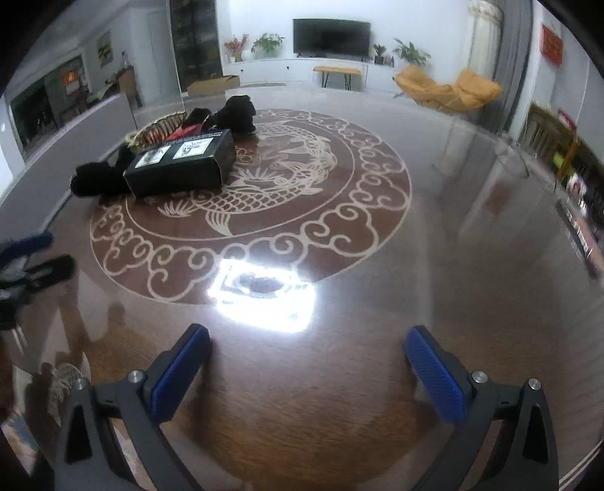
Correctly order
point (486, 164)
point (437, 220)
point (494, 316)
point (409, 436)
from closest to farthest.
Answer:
1. point (409, 436)
2. point (494, 316)
3. point (437, 220)
4. point (486, 164)

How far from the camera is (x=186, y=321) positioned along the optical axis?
12.1 centimetres

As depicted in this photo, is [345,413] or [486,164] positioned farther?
[486,164]

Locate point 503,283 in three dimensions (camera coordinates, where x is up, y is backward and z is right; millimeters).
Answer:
(-19, -136, 153)

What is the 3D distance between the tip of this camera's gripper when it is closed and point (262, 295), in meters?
0.033

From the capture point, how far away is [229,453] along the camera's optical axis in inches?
3.26

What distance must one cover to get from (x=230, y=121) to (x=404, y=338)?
1.023 feet

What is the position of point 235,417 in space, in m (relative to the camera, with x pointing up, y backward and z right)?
(-0.080, -0.095, -0.037)

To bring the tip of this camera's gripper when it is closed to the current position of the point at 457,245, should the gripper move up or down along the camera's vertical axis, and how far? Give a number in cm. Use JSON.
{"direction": "up", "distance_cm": 4.8}

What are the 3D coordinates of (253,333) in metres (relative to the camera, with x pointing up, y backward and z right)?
(-0.040, -0.121, -0.030)

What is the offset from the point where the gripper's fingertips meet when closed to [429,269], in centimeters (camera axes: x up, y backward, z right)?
(3.0, -1.6, 8.1)

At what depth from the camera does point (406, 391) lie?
0.337ft

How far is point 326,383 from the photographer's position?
0.107 metres

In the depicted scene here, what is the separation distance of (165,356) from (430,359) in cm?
11.6

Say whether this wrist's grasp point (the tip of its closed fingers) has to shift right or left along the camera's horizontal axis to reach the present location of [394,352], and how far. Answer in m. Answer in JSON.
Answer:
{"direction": "right", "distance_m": 0.046}

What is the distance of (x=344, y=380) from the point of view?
10.7 centimetres

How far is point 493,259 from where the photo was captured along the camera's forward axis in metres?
0.150

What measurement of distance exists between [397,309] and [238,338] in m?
0.093

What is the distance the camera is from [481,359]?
107 millimetres

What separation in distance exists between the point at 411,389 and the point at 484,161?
0.337 m

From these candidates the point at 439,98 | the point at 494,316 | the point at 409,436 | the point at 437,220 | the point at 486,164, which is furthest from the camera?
the point at 439,98

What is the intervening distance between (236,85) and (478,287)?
2.919 metres

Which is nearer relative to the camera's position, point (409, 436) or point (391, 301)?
point (409, 436)

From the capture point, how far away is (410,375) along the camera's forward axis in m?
0.108

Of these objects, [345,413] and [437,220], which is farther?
[437,220]

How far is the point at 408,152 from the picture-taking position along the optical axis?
0.244m

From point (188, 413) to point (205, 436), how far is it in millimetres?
16
